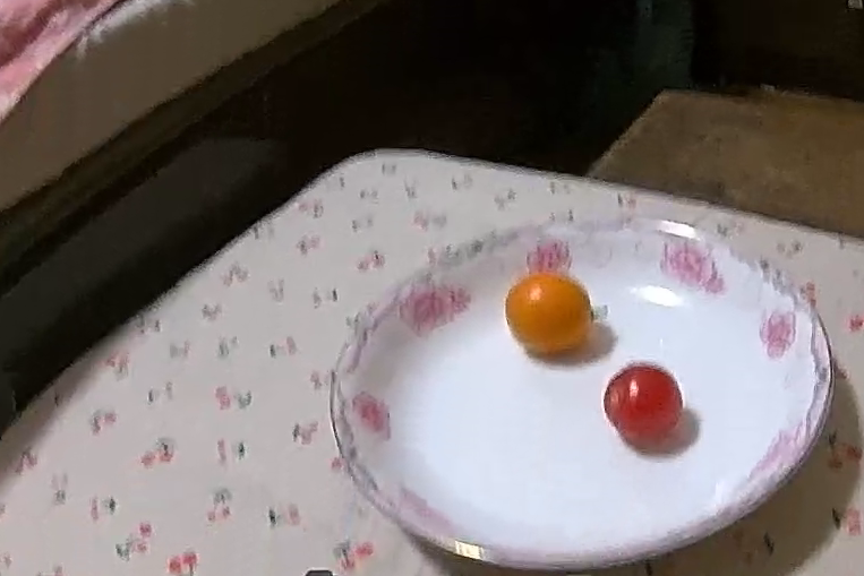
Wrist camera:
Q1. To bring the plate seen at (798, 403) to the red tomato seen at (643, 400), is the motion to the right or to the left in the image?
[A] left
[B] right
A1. A

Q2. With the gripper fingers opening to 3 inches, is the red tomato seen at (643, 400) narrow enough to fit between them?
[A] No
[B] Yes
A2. B

